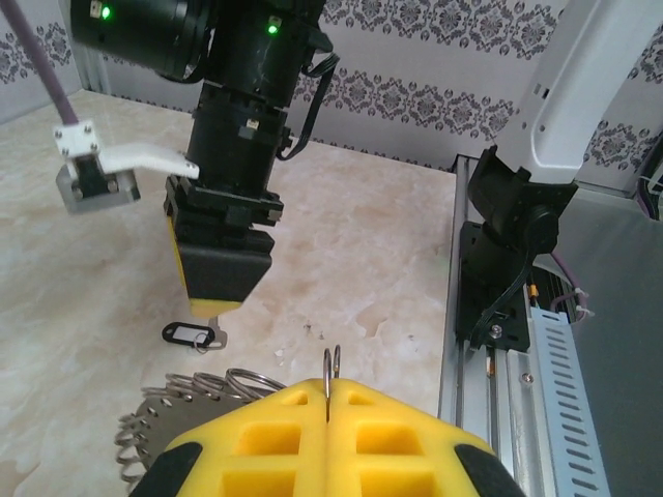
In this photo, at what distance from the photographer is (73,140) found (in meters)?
0.21

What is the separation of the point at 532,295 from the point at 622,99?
0.36 metres

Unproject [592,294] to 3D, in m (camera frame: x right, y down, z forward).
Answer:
(0.310, 0.049, 0.468)

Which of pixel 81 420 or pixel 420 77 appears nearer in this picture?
pixel 81 420

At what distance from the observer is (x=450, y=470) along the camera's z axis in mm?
58

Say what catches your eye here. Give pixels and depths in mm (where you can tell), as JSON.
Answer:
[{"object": "grey keyring", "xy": [139, 437]}, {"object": "key", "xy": [210, 338], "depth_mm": 365}, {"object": "dark oval tag", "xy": [188, 332], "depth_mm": 368}]

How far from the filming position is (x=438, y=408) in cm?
34.0

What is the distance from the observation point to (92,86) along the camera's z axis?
812mm

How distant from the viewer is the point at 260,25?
217mm

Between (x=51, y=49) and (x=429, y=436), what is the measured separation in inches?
36.43

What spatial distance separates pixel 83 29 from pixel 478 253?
38.4cm

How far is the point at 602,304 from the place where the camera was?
457 millimetres

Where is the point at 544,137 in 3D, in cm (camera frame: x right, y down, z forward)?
(17.7, -9.2, 32.5)

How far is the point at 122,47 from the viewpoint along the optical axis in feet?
0.69

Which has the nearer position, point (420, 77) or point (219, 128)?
point (219, 128)

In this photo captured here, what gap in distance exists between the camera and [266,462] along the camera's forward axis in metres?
0.06

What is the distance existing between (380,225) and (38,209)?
418mm

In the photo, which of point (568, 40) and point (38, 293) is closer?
point (568, 40)
